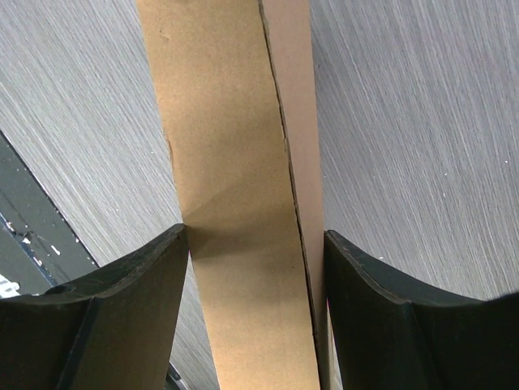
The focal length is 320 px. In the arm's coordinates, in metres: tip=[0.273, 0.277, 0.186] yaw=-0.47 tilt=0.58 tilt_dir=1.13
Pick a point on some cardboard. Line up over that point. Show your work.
Cardboard: pixel (231, 65)
Spot straight below the gripper: (254, 233)
Gap right in the image ≈ -0.009 m
Gap up in the image ≈ 0.072 m
Image right, in the arm's axes = (cos(yaw), sin(yaw)) = (cos(-0.47), sin(-0.47)) = (0.892, -0.453)
Image up, in the arm's axes = (-sin(yaw), cos(yaw)) = (0.453, 0.892)
Move = gap right × image right + gap up × image up = -0.009 × (0.892, -0.453) + 0.072 × (0.453, 0.892) = (0.025, 0.068) m
Target = tip + move = (0.273, 0.277) + (0.025, 0.068) = (0.298, 0.345) m
Length of the move = √(0.025² + 0.068²) = 0.072 m
Lined up to begin with (within 0.02 m)? 0.072 ≥ 0.02, so no
